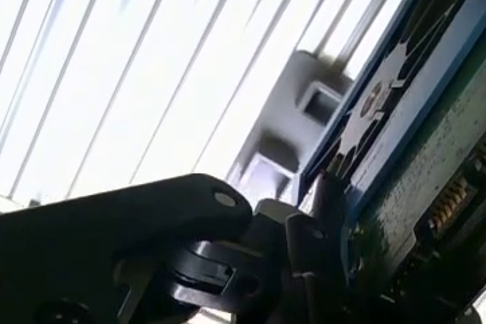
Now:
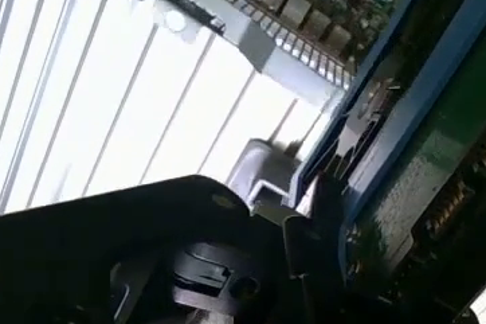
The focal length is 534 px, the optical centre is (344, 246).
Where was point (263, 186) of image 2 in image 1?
[313, 93]
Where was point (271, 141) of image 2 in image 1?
[318, 54]
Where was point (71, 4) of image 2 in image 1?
out of view
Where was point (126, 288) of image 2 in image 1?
on the gripper
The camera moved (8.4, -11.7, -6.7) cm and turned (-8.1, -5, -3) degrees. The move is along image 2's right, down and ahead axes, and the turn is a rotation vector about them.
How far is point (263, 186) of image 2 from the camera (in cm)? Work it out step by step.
Match in image 1: (313, 93)
Lens distortion: small
Corrected for the turn = (313, 93) rotated by (8.1, 5, 3) degrees = (370, 7)
Shift in y = 7 - 186 = -179 px
Pixels from centre = 7 - 246 = -239 px
Depth = (focal length * move down - pixels from centre * move ahead) / shift = (534 * (-11.7) - (-239) * (-6.7)) / (-179) = (-6247.8 - 1601.3) / (-179) = -7849.1 / (-179) = 43.8 cm
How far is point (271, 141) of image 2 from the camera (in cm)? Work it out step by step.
Match in image 1: (318, 54)
Lens distortion: small
Corrected for the turn = (318, 54) rotated by (8.1, 5, 3) degrees = (377, -36)
Shift in y = -36 - 141 = -177 px
Pixels from centre = -36 - 246 = -282 px
Depth = (focal length * move down - pixels from centre * move ahead) / shift = (534 * (-11.7) - (-282) * (-6.7)) / (-177) = (-6247.8 - 1889.4) / (-177) = -8137.2 / (-177) = 46.0 cm
